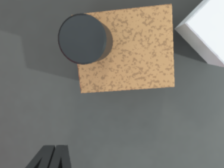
From where the picture was taken, the box @ 133,51 is about 0.141 meters away.
The cylinder @ 84,39 appears at a camera distance of 0.112 meters.
Point 222,151 has a depth from the camera of 0.185 meters.
The camera sees point 117,19 at a depth of 0.139 meters.
Between point 180,164 and point 110,18, the more distant from the lens is point 180,164.
Measured point to point, the cylinder @ 84,39 and point 180,164 are 0.150 meters apart.
Taking depth into account, the box @ 133,51 and point 36,43 are 0.095 meters apart.
